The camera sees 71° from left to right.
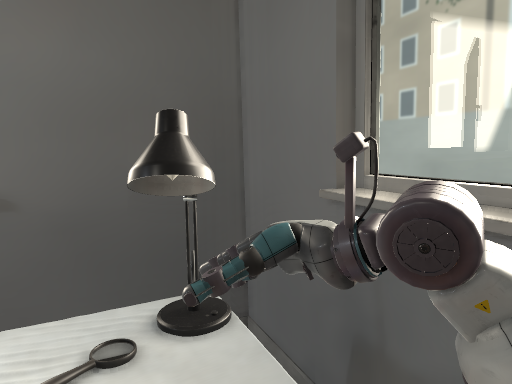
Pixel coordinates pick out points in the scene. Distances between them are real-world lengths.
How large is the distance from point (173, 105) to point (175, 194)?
1401 millimetres

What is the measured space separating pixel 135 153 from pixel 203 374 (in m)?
1.445

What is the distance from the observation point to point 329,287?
1431 millimetres

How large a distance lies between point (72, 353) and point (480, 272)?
0.717 m

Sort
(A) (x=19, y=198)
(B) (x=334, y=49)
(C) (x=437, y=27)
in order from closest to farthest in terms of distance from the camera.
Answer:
(B) (x=334, y=49), (A) (x=19, y=198), (C) (x=437, y=27)

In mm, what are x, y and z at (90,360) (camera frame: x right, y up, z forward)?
(-299, -304, 648)

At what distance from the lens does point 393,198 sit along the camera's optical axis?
42.47 inches

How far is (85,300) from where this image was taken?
1.834 meters

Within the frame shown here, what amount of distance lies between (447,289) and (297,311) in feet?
4.814

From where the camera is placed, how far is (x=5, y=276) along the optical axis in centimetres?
167.6

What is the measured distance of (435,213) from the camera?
0.280 metres

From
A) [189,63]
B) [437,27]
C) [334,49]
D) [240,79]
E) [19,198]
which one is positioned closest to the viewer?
[334,49]

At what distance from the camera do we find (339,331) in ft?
4.573

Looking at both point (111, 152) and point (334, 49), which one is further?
point (111, 152)

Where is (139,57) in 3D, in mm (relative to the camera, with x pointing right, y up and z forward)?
(-591, 682, 1822)

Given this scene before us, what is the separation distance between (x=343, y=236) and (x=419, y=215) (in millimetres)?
77

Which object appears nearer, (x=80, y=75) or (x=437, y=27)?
(x=80, y=75)

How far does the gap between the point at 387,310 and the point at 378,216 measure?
3.012 ft

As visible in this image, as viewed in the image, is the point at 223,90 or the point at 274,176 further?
the point at 223,90

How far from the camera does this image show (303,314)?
5.358 ft

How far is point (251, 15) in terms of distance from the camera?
187.1cm

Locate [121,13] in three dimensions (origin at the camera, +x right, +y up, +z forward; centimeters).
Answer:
(-66.1, 87.8, 176.7)

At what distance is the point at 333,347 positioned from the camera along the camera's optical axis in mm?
1439
